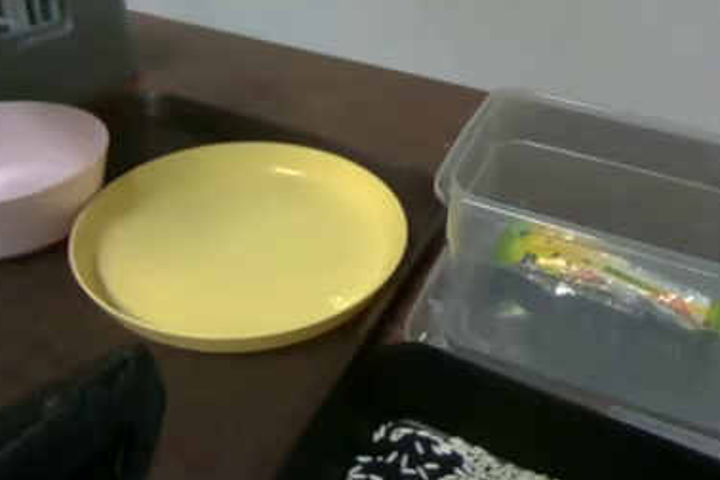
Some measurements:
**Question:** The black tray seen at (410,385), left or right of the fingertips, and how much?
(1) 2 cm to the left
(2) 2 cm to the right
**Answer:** 1

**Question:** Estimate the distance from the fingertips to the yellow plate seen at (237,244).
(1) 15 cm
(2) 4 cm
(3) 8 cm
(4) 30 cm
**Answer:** 4

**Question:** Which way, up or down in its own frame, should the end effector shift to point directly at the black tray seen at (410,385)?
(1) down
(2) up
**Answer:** 1

